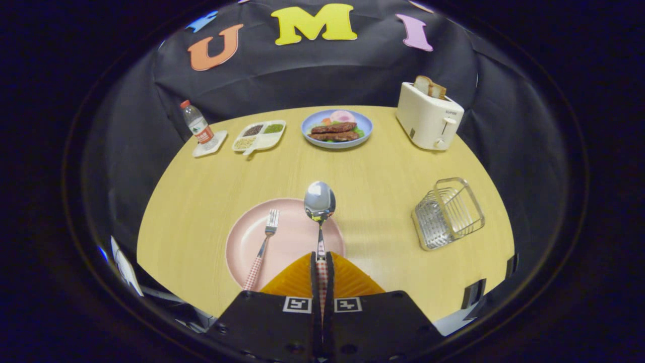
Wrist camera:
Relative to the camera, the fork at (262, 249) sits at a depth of 24 centimeters.
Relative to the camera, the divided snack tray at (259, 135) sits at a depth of 45 centimeters.
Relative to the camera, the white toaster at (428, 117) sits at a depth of 31 centimeters.
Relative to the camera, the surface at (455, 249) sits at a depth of 22 centimeters.
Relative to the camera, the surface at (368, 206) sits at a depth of 31 centimeters.
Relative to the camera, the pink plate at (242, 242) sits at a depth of 25 centimeters.
